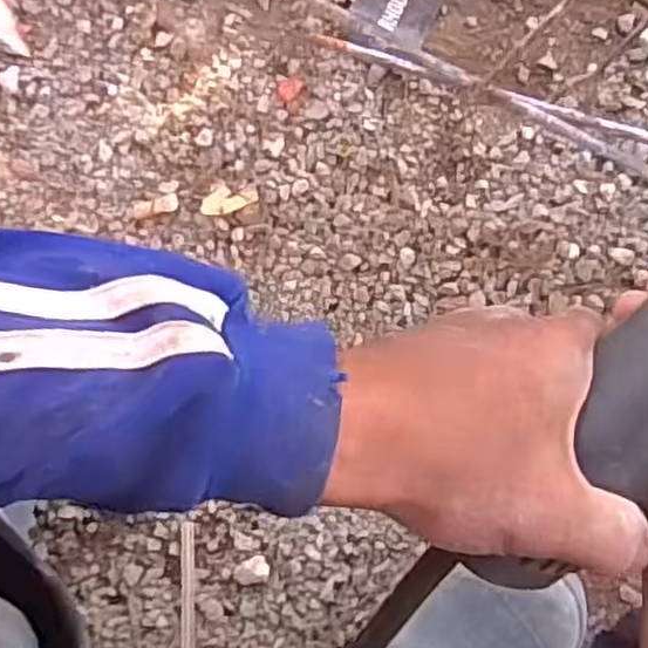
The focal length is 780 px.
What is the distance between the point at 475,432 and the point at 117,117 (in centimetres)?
39.0

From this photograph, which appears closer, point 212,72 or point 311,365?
point 311,365

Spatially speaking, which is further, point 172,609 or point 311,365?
point 172,609

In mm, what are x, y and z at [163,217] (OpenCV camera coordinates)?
(-105, -74, 539)

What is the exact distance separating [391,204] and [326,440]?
0.32m

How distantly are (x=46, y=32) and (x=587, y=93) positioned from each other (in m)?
0.37

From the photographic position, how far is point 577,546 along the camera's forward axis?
0.813ft

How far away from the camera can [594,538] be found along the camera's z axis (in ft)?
0.82

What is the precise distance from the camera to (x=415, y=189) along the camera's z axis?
20.35 inches

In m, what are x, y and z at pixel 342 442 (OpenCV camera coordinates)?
(0.007, 0.034, 0.241)

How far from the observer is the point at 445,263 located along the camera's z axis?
0.52 meters

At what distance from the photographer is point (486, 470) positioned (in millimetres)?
244

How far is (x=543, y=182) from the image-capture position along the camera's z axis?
0.51 m

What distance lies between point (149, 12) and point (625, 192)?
343 mm

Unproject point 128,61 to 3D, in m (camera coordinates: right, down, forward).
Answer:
(-0.130, -0.180, 0.534)

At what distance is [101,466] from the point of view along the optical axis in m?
0.22

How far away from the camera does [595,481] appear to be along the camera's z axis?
262 mm

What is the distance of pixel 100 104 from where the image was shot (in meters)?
0.54

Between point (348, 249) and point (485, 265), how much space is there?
94mm

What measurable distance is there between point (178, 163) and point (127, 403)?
349 mm
